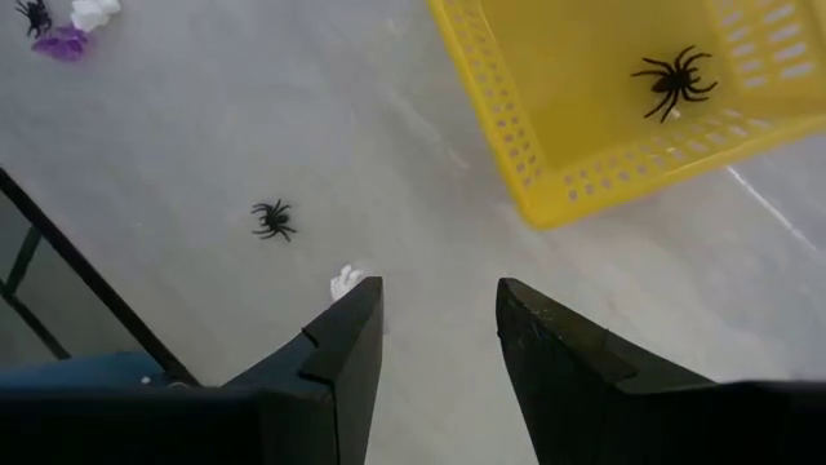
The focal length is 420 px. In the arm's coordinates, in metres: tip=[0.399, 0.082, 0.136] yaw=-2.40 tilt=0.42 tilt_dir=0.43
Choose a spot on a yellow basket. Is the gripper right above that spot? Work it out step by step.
Yellow basket: pixel (518, 154)
Where the gripper would land: (527, 212)
Offset right in the image ~ -0.001 m
Offset up in the image ~ 0.033 m
Image right, in the arm's axes = (cos(yaw), sin(yaw)) = (cos(-2.40), sin(-2.40)) = (-0.737, -0.675)
Image up, in the arm's axes = (-sin(yaw), cos(yaw)) = (0.675, -0.737)
Move = offset right * image right + offset up * image up = -0.001 * (-0.737, -0.675) + 0.033 * (0.675, -0.737) = (0.023, -0.024) m
New position = tip + move = (0.399, 0.082) + (0.023, -0.024) = (0.422, 0.058) m
Length of the move = sqrt(0.023**2 + (-0.024)**2) = 0.033 m
Lined up (within 0.02 m)? 0.033 >= 0.02, so no
